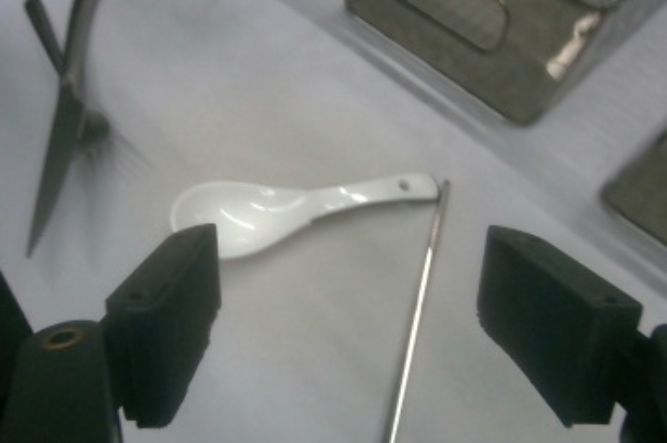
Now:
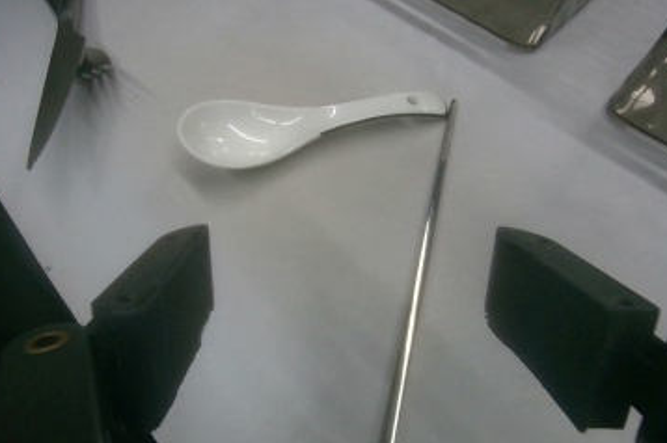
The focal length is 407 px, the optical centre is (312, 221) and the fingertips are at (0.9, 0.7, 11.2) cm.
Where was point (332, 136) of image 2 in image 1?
[322, 223]
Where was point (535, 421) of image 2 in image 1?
out of view
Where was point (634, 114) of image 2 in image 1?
[627, 203]
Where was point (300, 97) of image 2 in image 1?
[294, 178]
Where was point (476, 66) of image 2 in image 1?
[471, 141]
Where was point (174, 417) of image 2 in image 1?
out of view
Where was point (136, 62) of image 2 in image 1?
[135, 127]
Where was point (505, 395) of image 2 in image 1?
out of view
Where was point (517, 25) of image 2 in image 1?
[512, 98]
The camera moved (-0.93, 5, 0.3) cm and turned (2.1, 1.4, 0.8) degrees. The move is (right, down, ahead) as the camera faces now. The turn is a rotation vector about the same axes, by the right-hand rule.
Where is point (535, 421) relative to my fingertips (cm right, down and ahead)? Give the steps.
Same point in image 1: out of view, so can't triangulate
Depth by eye ≈ 14.9 cm
Right of the camera ≈ 8.3 cm
Down from the camera ≈ 7.4 cm
From the fingertips = (right, down, depth) - fingertips = (8.3, 7.4, 14.9) - (0.9, 0.7, 11.2) = (7.4, 6.7, 3.7) cm
Would closing now pinch that exact spot? no
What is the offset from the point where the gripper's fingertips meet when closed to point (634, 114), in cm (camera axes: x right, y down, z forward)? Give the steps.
Same point in image 1: (627, 203)
Lens distortion: small
With the camera's turn undone = (627, 203) rotated by (-2.1, -1.4, -0.8) degrees = (611, 214)
Disparity in y = 214 - 114 = 100 px
Pixels from centre = 214 - 221 = -7 px
Depth = (focal length · move down - pixels from centre · move ahead) / disparity = (407 · 5 - (-7) · 0.3) / 100 = (2035 - (-2.1)) / 100 = 2037.1 / 100 = 20.4 cm
Right of the camera ≈ 16.3 cm
Down from the camera ≈ -5.5 cm
From the fingertips = (right, down, depth) - fingertips = (16.3, -5.5, 20.4) - (0.9, 0.7, 11.2) = (15.4, -6.2, 9.2) cm
Would closing now pinch that exact spot? no
